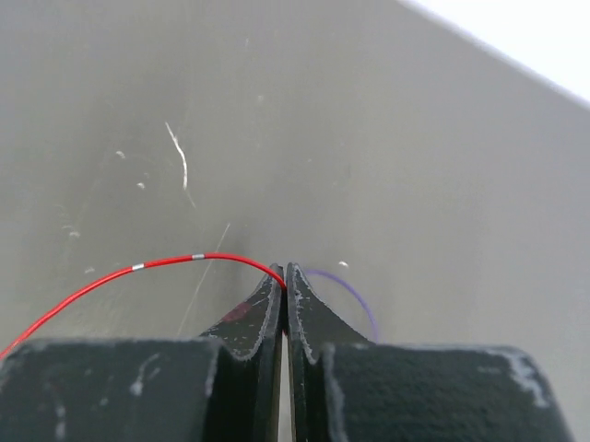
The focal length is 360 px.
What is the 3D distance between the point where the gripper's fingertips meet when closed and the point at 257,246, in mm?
69

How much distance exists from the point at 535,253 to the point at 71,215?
1.061ft

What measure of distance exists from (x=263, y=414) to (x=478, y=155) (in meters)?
0.284

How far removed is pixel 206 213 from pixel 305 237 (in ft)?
0.202

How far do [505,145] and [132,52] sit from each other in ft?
0.938

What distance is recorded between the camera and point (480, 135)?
11.37 inches

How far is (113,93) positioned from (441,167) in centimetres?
22.5

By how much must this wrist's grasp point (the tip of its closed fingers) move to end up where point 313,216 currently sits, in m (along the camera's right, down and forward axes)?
(0.016, -0.025, 0.081)

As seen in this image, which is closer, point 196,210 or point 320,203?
point 196,210

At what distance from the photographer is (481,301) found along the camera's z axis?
0.849ft

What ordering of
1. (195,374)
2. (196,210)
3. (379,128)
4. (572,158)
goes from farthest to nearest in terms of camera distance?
(572,158), (379,128), (196,210), (195,374)

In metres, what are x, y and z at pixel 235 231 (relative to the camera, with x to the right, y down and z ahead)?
(-0.035, 0.004, 0.213)

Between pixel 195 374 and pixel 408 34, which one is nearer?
pixel 195 374

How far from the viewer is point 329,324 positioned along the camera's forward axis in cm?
8.7

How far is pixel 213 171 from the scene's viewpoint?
0.707ft

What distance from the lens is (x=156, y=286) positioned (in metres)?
0.194

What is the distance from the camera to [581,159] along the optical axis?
32.3 centimetres

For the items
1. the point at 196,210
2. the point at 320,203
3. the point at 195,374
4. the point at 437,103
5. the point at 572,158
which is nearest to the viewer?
the point at 195,374

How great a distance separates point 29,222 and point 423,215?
239 mm

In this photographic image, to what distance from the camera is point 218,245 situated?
0.684 feet

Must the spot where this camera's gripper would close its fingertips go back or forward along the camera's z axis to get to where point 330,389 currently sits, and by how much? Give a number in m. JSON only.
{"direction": "back", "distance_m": 0.117}

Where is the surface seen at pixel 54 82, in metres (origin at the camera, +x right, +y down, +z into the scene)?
(-0.133, -0.078, 0.197)

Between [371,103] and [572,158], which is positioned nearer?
[371,103]

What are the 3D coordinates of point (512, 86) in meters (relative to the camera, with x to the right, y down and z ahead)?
(0.190, -0.121, 0.313)

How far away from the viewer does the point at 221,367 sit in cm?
3.3

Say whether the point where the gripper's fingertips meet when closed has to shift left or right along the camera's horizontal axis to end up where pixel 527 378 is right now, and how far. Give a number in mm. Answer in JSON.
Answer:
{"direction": "right", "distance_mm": 25}

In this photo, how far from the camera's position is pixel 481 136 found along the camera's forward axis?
28.9 centimetres
